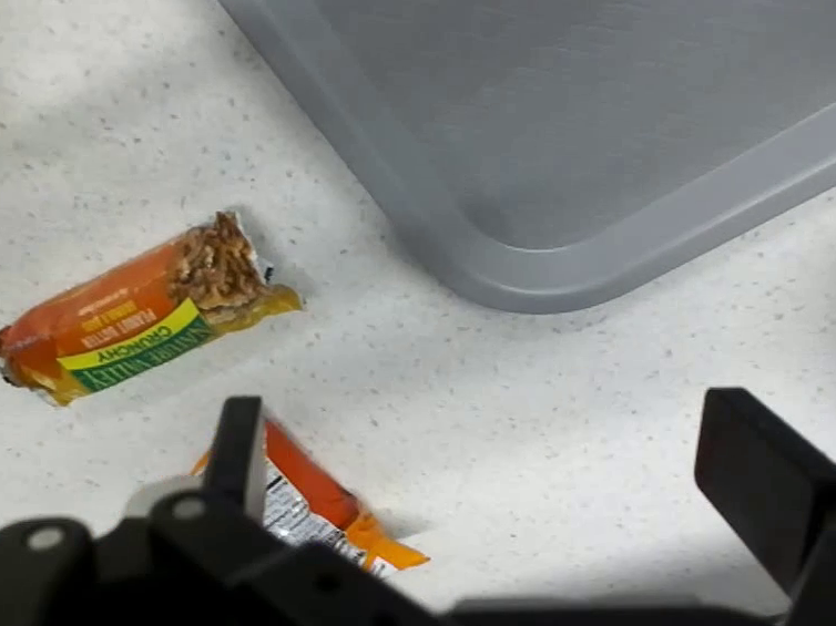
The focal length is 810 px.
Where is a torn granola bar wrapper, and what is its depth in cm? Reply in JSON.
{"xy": [192, 290], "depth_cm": 30.5}
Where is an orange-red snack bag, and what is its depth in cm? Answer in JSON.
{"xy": [315, 512], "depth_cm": 37.4}
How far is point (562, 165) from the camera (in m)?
0.297
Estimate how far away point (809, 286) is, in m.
0.328
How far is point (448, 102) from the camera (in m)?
0.283
